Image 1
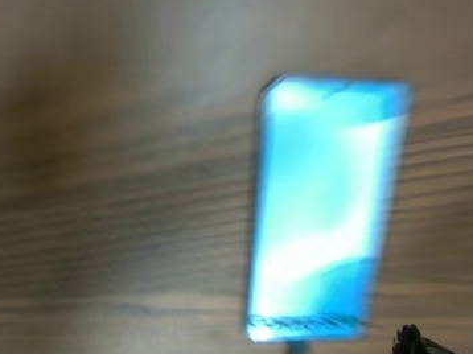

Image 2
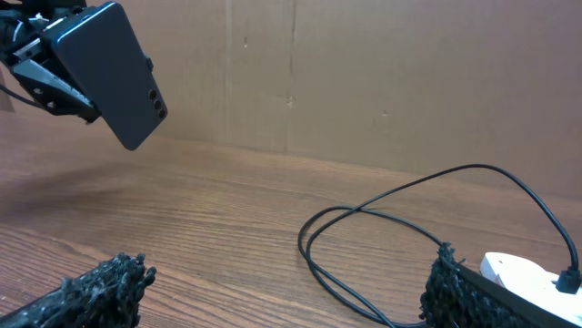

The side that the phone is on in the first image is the right.
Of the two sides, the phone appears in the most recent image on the left.
